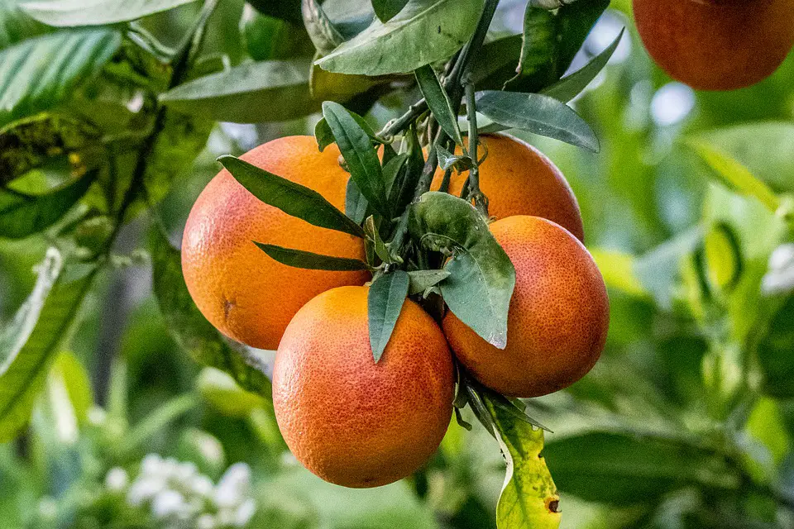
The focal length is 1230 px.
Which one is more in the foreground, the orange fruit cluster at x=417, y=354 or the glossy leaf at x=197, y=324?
The orange fruit cluster, I think.
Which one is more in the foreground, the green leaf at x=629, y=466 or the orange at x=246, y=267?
The orange, I think.
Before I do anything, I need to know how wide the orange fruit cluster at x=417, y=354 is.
Close to 13.5 cm.
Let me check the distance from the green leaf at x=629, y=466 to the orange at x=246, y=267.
Approximately 39.8 cm.
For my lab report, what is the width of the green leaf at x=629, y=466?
The green leaf at x=629, y=466: about 4.3 cm.
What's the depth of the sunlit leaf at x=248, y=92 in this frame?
It's 51.9 cm away.
